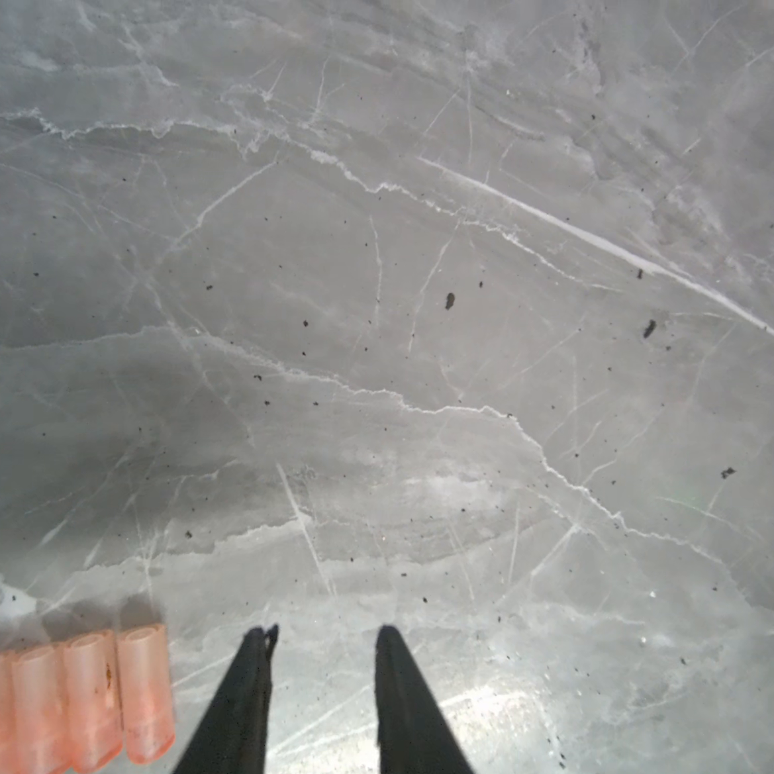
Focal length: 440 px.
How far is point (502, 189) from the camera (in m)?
0.201
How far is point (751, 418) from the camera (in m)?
0.208
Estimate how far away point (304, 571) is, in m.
0.170
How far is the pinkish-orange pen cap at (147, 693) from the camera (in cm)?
14.4
